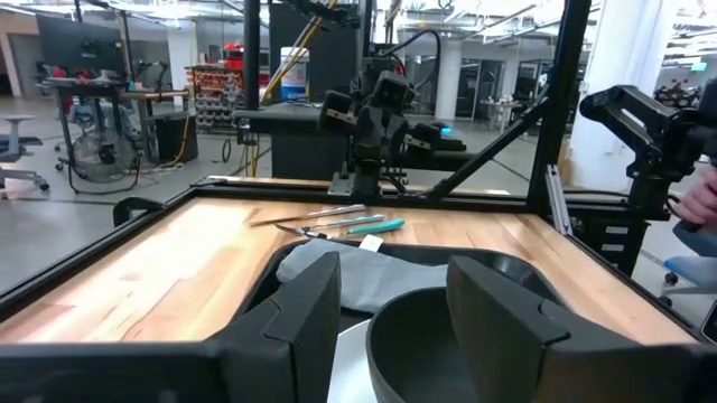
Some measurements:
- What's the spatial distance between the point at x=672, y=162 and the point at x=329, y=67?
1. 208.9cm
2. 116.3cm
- 2.
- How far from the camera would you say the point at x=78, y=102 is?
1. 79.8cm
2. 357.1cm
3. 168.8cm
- 2.
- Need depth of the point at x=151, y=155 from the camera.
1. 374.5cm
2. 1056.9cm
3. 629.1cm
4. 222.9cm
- 1.
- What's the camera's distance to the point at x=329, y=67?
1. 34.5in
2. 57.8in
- 2.
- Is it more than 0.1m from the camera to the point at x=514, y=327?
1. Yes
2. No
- 2.
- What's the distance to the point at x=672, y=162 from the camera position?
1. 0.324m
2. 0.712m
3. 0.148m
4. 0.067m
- 2.
